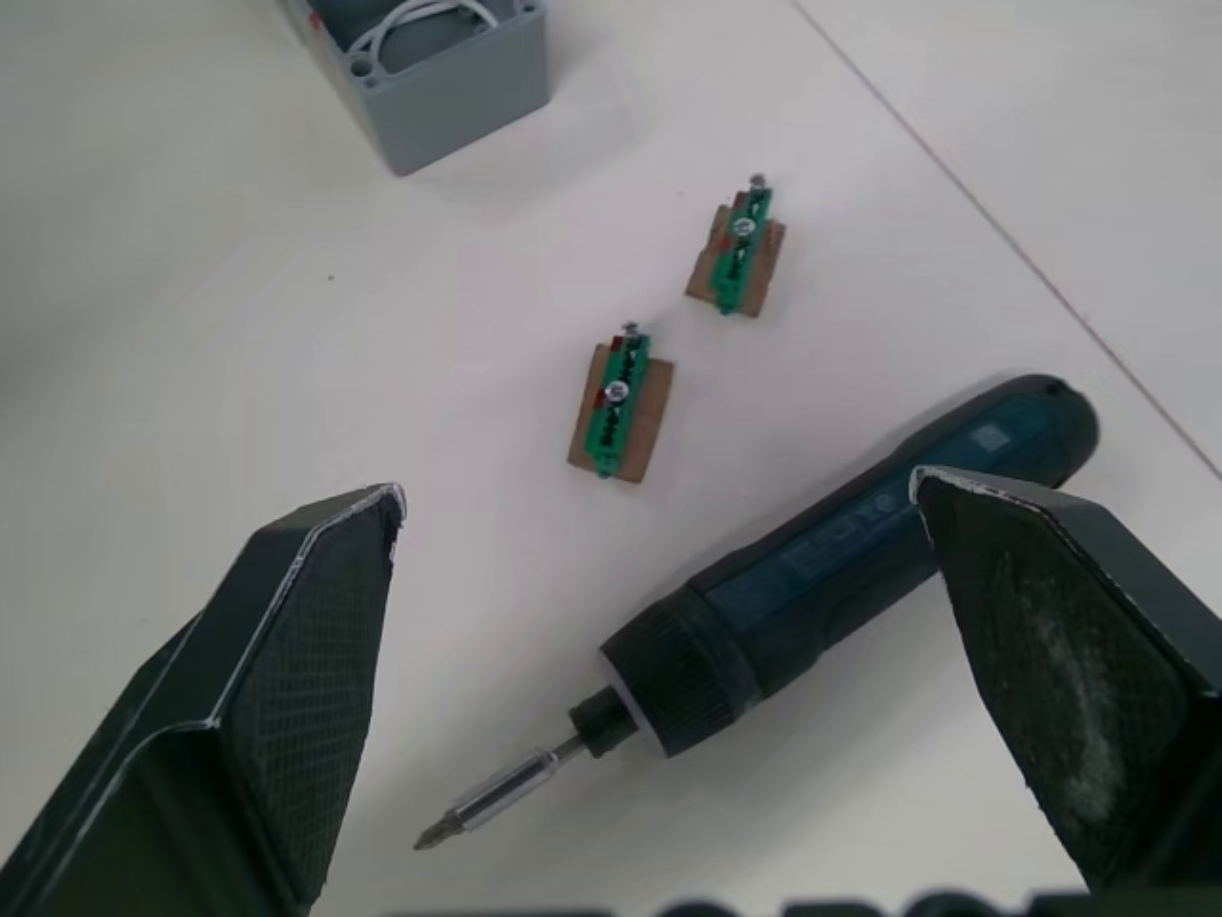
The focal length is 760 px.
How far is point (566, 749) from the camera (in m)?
0.209
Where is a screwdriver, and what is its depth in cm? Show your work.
Position in the image: (715, 648)
Endpoints: (710, 567), (791, 680)
Apparent size = √((791 − 710)² + (680 − 567)²) = 139 px
True size ≈ 3.5 cm
Depth = focal length × true size / apparent size = 760 × 3.5 / 139 = 19.1 cm
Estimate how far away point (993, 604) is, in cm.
8.5
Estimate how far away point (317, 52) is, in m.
0.270
